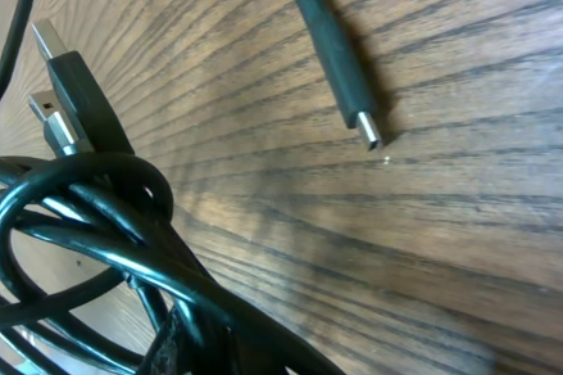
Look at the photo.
how far forward along the gripper's axis is the silver connector at (x=367, y=129) relative to the finger tips
Answer: Approximately 1.6 centimetres.
Is the silver connector at (x=367, y=129) found on the right side of the jaws from the camera's view? (yes/no)
Answer: yes
Give the vertical distance between the gripper's pointing direction and the silver connector at (x=367, y=129) in the hand-mounted camera view.
Answer: Estimate: 4.1 centimetres up.
